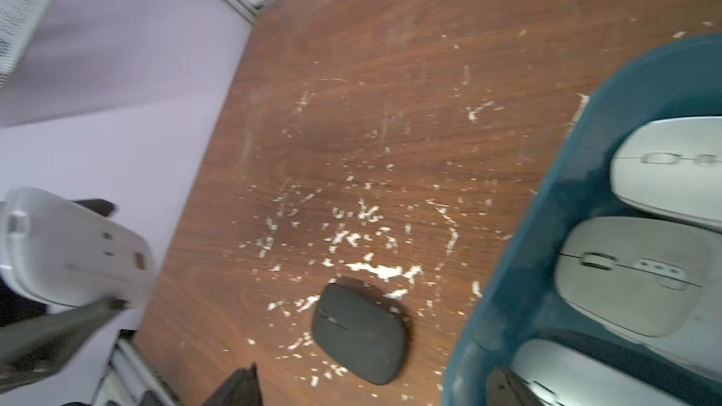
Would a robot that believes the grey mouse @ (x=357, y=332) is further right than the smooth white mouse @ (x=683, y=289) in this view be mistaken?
yes
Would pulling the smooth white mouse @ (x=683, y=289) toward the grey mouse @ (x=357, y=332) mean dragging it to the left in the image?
yes
